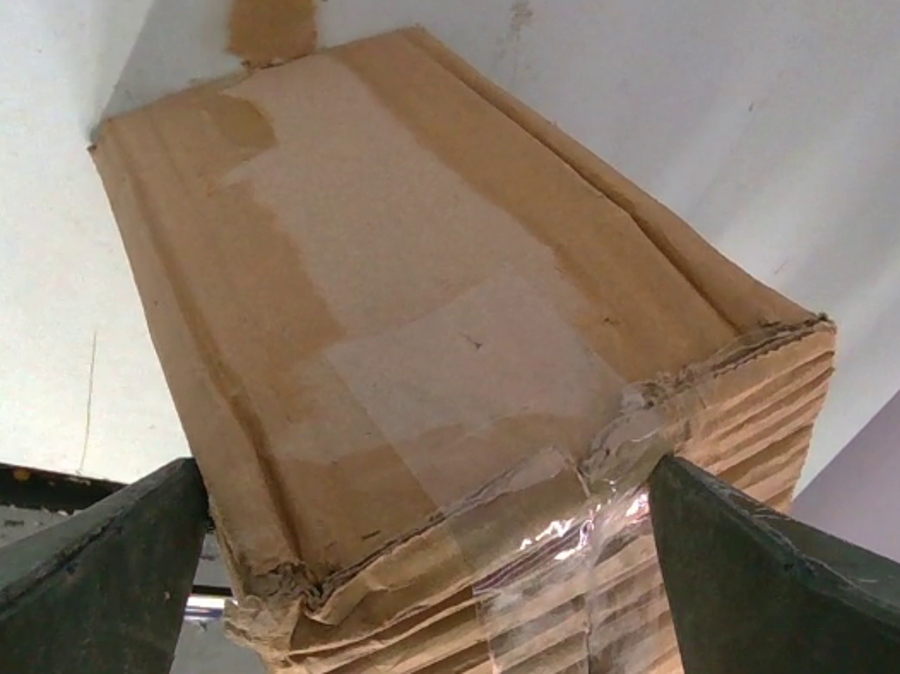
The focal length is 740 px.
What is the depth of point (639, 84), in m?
0.332
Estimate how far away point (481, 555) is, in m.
0.126
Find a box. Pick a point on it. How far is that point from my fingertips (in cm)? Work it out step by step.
Where the fingertips would meet: pixel (426, 472), depth ≈ 14.9 cm
Box: pixel (455, 331), depth ≈ 15.5 cm
Ahead = object depth - fingertip depth = 15.5 - 14.9 = 0.6 cm
Right of the fingertips ≈ 0.6 cm
Down from the fingertips ≈ -2.9 cm
Distance = √(ahead² + right² + down²) = √(0.6² + 0.6² + (-2.9)²) = 3.0 cm
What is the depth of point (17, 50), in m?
0.221
